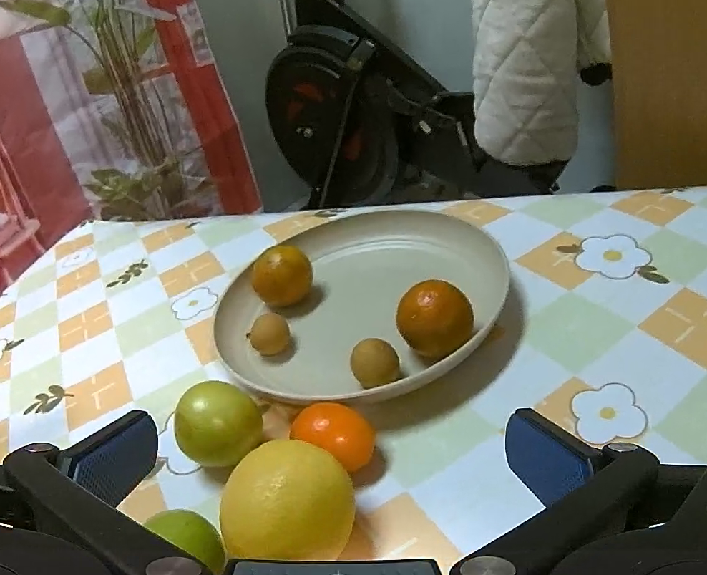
What is the distance between the camera and the plate at (413, 246)? (Unit: cm)
Roughly 39.7 centimeters.
Tell me the distance from the viewpoint to pixel (212, 185). (Unit: cm)
Roughly 117.2 centimeters.
please estimate depth for pixel (476, 422)
(Unit: cm)
Roughly 26.6 centimeters.
